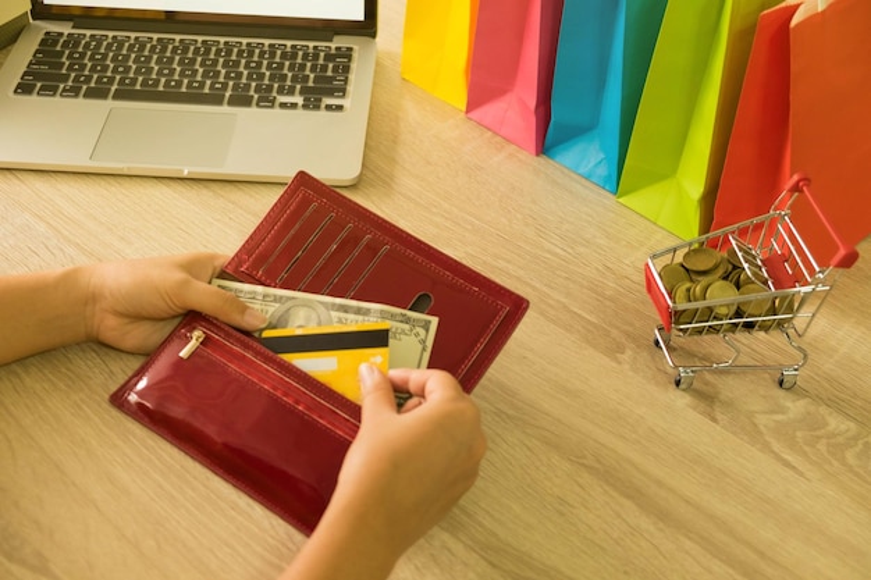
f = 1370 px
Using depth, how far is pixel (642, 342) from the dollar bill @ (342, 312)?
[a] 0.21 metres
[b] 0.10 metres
[a]

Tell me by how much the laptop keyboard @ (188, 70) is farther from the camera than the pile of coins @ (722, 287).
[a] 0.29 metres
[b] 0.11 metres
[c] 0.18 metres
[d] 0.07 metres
[c]

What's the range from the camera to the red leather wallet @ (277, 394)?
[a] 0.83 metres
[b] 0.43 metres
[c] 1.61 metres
[a]

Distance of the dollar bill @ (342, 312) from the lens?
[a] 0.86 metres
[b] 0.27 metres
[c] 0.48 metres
[a]

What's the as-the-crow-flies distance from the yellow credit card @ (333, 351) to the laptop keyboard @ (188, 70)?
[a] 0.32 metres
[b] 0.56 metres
[a]

